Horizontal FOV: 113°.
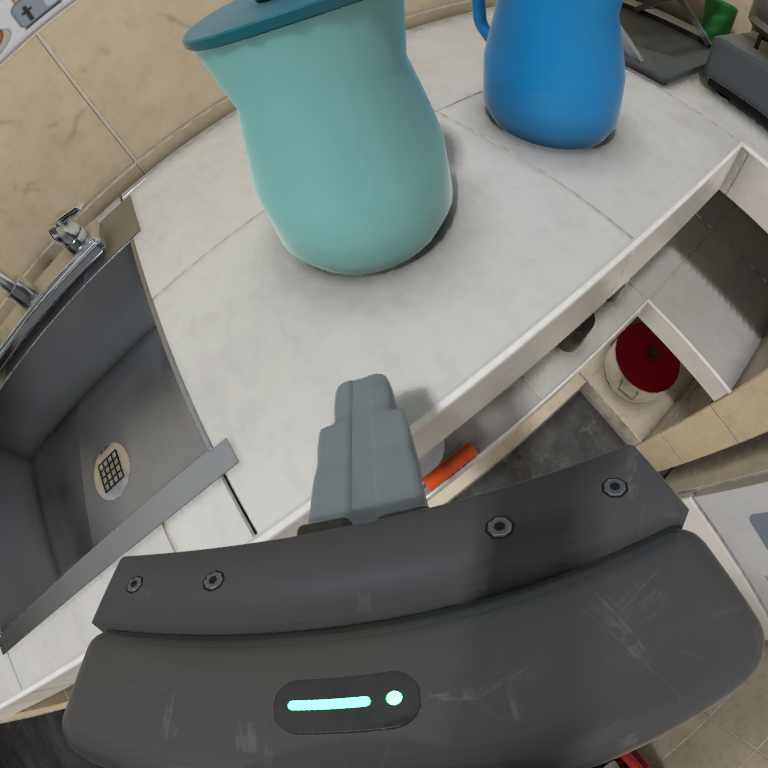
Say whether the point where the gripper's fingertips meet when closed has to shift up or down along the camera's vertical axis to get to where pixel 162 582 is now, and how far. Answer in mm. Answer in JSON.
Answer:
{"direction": "down", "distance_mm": 32}

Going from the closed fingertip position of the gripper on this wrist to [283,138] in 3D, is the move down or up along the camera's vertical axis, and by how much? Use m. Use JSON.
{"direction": "up", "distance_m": 0.131}

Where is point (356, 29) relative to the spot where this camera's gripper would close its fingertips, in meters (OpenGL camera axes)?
(-0.005, 0.157, 0.035)

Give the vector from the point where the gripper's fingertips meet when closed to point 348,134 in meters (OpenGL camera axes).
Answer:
(-0.011, 0.130, -0.014)

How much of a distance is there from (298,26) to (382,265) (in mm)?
165

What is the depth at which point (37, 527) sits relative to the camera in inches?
15.03

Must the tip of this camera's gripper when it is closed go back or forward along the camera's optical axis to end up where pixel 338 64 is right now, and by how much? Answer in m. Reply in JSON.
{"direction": "back", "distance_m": 0.021}

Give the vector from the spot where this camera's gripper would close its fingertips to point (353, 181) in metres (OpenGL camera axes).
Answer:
(-0.010, 0.114, -0.036)

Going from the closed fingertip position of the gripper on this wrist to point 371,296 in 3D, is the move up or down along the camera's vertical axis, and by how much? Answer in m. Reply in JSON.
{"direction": "up", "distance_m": 0.066}

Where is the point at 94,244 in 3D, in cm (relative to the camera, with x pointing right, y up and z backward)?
(-33.0, 15.9, -34.0)

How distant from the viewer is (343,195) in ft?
0.639

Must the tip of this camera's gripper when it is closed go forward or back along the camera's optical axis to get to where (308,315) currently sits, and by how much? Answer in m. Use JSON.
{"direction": "forward", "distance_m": 0.115}

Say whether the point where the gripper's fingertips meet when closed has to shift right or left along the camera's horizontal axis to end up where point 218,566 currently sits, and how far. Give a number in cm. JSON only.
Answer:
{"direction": "left", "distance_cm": 2.4}

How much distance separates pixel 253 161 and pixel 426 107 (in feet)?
0.347

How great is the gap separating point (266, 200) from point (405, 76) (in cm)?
11.1

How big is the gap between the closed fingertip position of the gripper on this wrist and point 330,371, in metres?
0.101

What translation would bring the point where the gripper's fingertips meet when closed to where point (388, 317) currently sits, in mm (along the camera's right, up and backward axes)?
(9, 50, -102)

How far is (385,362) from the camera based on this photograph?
24.3cm

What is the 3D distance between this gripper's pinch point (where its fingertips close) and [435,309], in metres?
0.119

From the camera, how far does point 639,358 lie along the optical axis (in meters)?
0.873
